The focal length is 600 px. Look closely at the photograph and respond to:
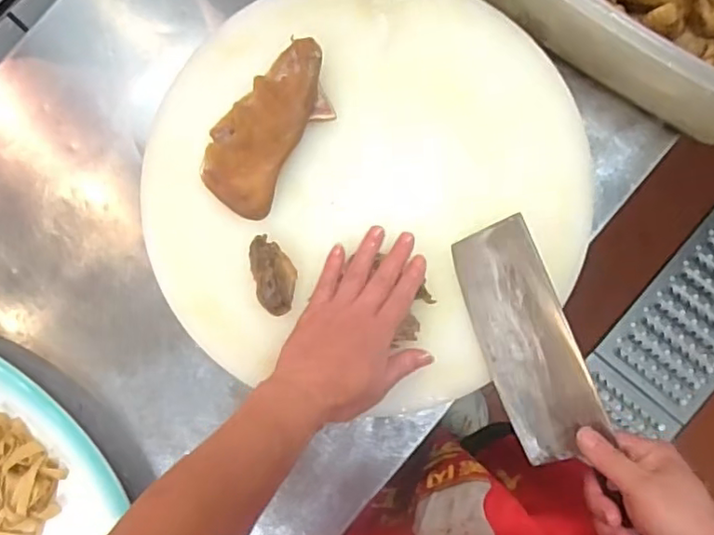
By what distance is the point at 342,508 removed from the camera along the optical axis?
1.939 feet

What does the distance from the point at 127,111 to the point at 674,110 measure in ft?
1.809

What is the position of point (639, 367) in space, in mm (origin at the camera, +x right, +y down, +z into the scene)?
(627, 223, 1374)

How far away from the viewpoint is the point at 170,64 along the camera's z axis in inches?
25.40

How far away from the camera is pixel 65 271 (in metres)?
0.616

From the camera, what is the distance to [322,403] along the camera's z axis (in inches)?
18.51

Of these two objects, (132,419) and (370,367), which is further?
(132,419)

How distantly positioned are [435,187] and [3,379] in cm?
47.2

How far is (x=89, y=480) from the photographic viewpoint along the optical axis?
0.578m

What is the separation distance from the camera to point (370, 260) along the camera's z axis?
54.2cm

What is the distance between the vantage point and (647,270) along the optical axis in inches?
55.37

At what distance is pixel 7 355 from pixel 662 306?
1.313 meters

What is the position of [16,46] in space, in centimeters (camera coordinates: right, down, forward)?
(-38.3, -24.9, 66.4)

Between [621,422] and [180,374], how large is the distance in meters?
1.101

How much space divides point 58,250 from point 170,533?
376 mm

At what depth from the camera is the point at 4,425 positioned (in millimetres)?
576

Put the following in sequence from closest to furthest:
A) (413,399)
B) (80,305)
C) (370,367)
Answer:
1. (370,367)
2. (413,399)
3. (80,305)

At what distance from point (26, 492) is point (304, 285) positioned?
0.332 meters

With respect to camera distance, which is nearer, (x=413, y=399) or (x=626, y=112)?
(x=413, y=399)

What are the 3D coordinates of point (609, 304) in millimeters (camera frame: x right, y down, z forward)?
(561, 84, 1381)

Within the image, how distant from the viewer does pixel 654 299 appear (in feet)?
4.600

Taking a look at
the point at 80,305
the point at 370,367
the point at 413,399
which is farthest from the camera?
the point at 80,305

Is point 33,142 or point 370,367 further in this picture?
point 33,142
